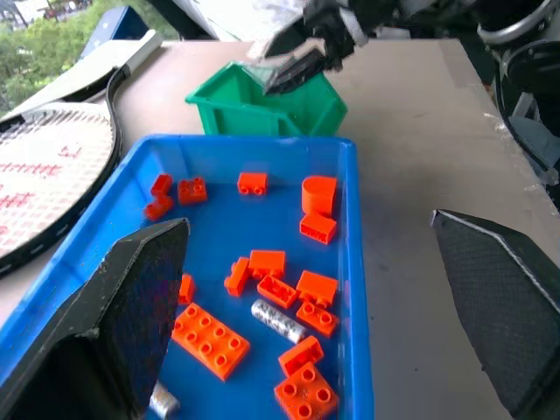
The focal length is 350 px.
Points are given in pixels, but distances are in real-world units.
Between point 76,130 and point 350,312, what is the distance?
18.84 inches

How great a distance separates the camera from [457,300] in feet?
0.291

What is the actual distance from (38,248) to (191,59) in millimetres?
474

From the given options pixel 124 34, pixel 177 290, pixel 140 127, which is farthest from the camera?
pixel 124 34

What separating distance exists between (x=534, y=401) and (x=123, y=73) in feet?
2.295

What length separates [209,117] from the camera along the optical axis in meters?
0.398

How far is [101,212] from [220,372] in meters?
0.172

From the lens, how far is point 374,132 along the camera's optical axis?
17.68 inches

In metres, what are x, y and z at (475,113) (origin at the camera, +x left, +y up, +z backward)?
(-0.266, 0.136, -0.469)

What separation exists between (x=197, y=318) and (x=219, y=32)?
36.45 inches

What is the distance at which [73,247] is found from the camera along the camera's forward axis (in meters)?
0.265

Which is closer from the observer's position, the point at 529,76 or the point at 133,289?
the point at 133,289

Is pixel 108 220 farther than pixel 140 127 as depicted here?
No

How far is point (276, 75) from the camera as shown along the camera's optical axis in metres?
0.371

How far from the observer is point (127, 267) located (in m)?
0.066

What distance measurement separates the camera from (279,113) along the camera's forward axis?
348 millimetres

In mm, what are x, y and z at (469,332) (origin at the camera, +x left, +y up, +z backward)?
(-45, -28, -81)

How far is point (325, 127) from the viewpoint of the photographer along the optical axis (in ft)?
1.346

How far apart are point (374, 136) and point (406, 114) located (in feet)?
0.241

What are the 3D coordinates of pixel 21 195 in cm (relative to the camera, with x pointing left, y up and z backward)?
(30.5, 2.0, -40.0)

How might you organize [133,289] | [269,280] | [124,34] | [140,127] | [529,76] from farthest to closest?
1. [124,34]
2. [140,127]
3. [529,76]
4. [269,280]
5. [133,289]

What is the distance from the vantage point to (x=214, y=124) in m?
0.402

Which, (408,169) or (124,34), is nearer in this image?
(408,169)
